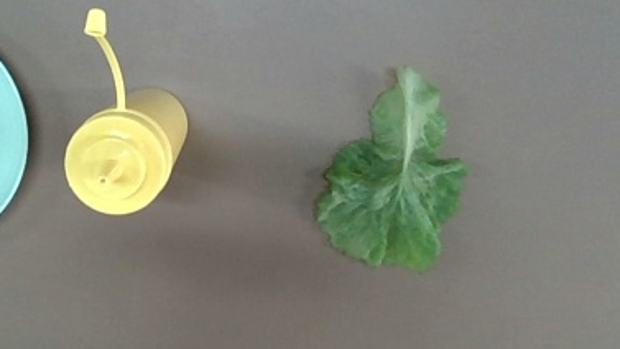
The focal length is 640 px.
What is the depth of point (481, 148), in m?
0.53
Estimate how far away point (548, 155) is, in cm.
53.2
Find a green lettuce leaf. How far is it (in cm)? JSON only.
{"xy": [384, 209], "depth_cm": 53.6}
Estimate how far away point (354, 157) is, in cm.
53.6
